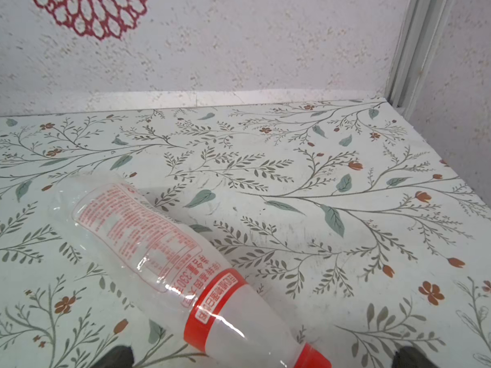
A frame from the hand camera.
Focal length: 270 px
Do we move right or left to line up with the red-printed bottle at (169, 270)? Left.
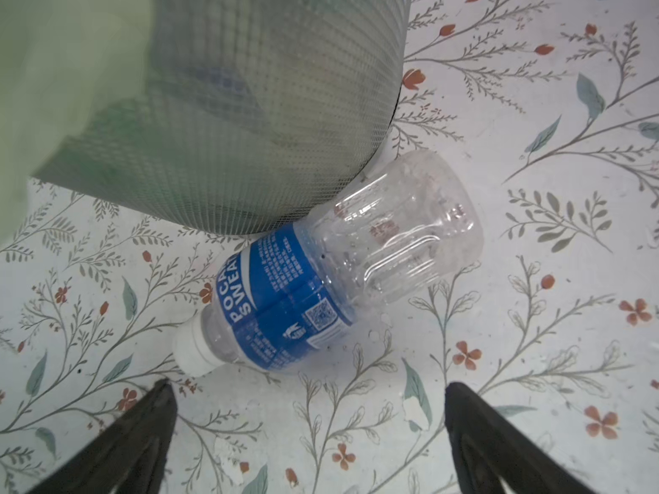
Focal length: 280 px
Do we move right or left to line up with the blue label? Left.
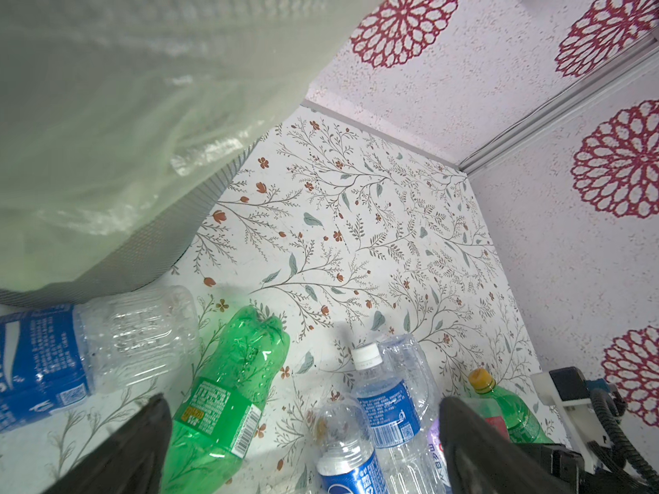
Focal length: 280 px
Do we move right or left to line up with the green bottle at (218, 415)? Left.
